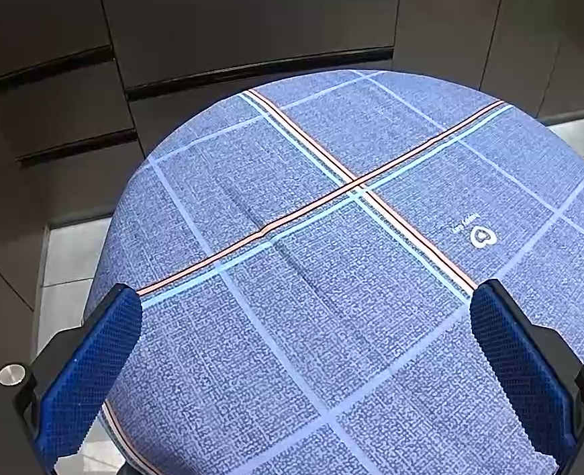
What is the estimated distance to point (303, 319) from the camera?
317 millimetres

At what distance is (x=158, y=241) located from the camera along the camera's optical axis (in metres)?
0.366

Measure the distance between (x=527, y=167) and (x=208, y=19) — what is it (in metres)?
0.687

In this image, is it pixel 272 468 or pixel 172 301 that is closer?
pixel 272 468

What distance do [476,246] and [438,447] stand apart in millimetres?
189

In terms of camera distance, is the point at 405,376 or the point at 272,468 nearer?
the point at 272,468

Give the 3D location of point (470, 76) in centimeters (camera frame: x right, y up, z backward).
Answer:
(52.8, 46.3, -107.0)

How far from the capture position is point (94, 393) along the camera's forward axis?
8.7 centimetres

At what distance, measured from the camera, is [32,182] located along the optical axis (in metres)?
0.955

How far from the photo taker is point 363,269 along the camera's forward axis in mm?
346

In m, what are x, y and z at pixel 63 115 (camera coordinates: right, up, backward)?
(-0.547, 0.268, -0.841)

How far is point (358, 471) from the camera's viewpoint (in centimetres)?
23.9

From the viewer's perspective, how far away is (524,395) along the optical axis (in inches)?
3.15

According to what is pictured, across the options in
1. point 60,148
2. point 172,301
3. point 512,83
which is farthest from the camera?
point 512,83

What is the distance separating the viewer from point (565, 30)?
3.291 ft

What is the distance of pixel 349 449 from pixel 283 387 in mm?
65

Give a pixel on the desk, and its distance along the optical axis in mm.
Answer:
(360,263), 350 mm

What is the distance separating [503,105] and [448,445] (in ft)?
1.456
